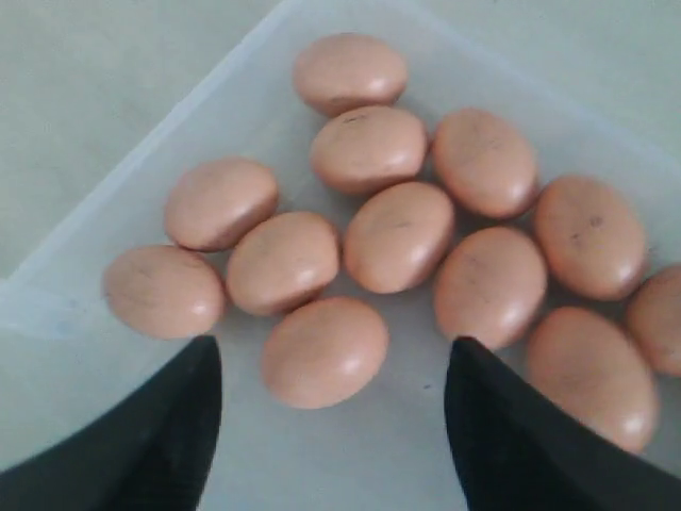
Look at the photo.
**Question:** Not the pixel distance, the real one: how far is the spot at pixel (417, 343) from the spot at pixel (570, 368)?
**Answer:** Approx. 2.9 inches.

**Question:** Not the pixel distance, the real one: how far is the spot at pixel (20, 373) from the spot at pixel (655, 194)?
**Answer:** Approx. 13.2 inches.

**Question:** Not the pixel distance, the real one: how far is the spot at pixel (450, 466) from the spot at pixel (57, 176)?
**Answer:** Approx. 10.5 inches.

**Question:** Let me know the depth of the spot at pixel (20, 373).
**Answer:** Approx. 11.1 inches.

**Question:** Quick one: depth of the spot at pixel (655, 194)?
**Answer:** Approx. 10.0 inches.

